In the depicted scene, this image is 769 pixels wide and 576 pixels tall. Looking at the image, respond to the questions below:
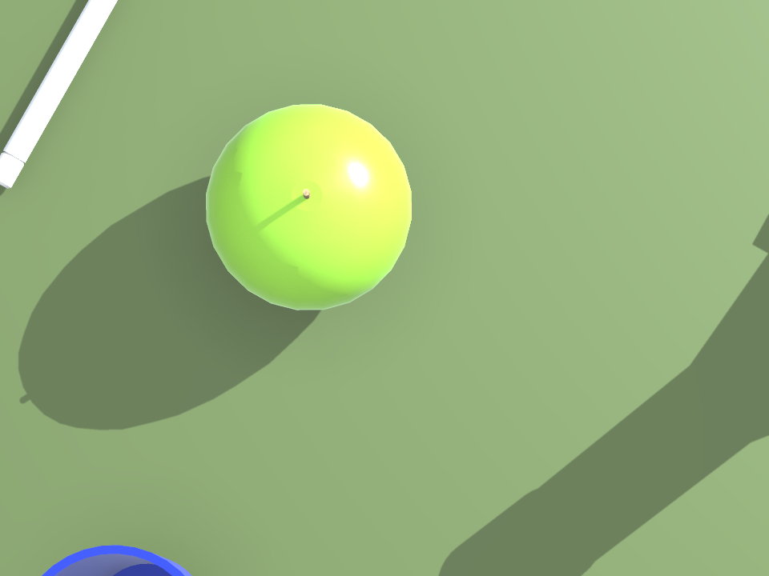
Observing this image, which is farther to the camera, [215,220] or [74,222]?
[74,222]

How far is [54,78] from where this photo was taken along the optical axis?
0.791 meters

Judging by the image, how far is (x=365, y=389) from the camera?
79.4 centimetres

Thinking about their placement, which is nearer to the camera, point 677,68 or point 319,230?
point 319,230

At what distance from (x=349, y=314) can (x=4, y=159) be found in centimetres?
15.4

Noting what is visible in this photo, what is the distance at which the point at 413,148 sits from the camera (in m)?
0.802

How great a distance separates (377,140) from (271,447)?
0.449 ft

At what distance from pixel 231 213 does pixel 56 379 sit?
0.116 m

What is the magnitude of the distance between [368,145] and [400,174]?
1.8 cm

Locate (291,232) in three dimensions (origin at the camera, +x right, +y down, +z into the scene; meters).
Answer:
(-0.034, -0.021, 0.725)

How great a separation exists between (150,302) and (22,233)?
6.0 centimetres

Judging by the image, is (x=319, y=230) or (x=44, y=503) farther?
(x=44, y=503)

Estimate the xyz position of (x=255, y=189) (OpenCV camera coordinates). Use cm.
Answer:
(-4.8, -3.7, 72.8)

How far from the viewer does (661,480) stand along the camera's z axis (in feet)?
2.601

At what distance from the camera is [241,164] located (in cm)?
73.5

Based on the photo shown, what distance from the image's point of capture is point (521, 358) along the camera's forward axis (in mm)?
796

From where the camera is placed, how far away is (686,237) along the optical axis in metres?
0.801

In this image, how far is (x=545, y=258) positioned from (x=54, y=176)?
205mm

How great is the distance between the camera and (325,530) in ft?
2.589

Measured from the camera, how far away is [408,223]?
755mm

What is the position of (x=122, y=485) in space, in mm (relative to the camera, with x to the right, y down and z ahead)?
(-106, 80, 789)
